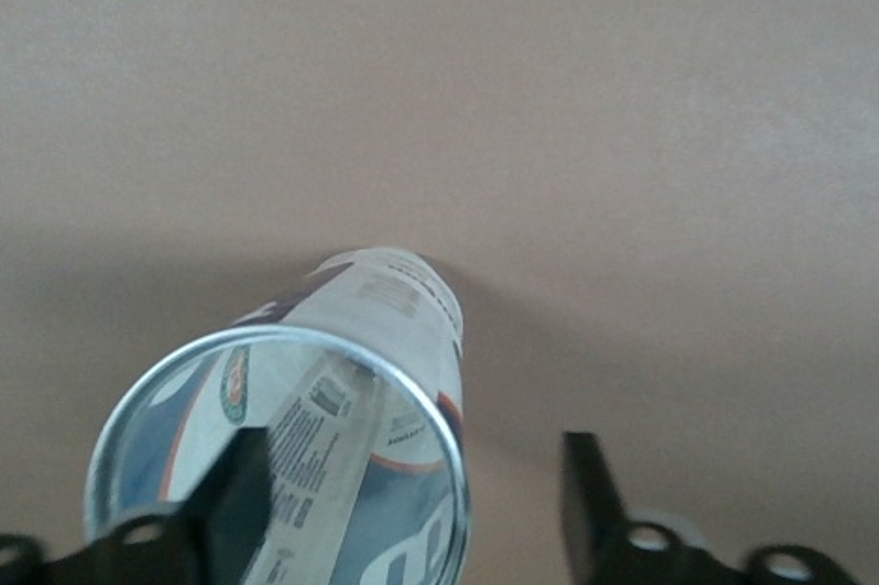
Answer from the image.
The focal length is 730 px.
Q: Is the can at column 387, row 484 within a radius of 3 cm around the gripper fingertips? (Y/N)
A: N
